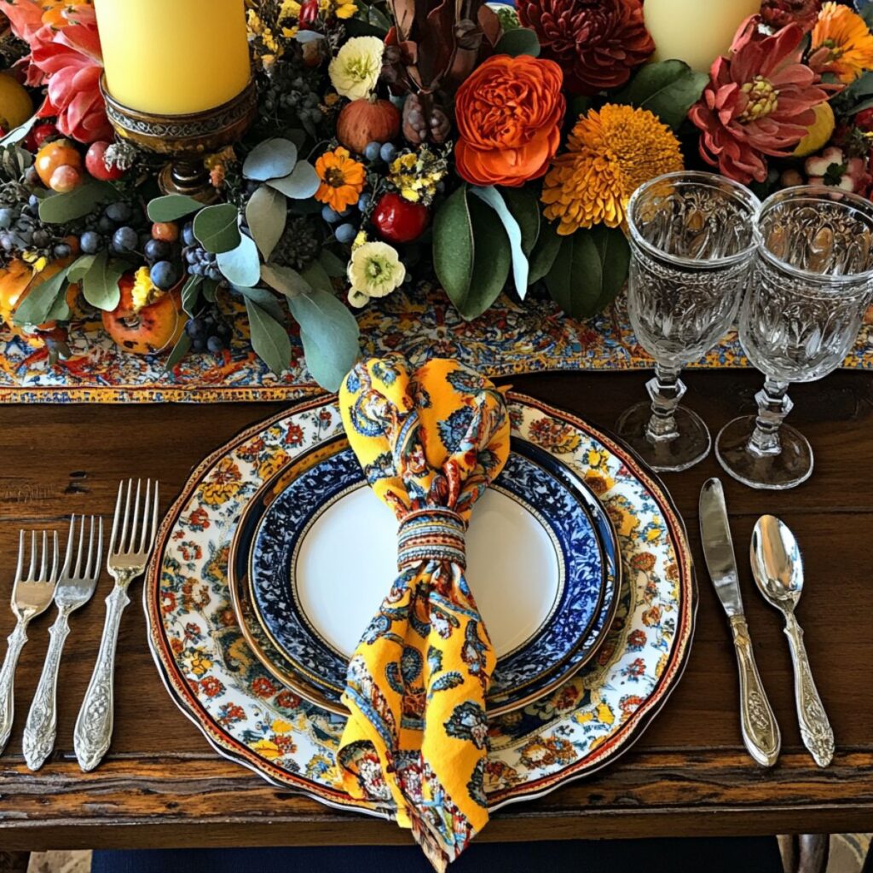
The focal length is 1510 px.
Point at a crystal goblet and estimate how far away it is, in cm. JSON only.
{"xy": [682, 300], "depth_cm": 87.7}
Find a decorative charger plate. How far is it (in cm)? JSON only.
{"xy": [314, 729], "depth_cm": 78.7}
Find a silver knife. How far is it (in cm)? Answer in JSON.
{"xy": [731, 602], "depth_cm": 84.8}
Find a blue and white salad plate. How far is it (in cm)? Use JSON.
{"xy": [354, 569], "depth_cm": 86.0}
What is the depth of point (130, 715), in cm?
80.5
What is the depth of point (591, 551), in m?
0.855
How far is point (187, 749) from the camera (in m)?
0.795
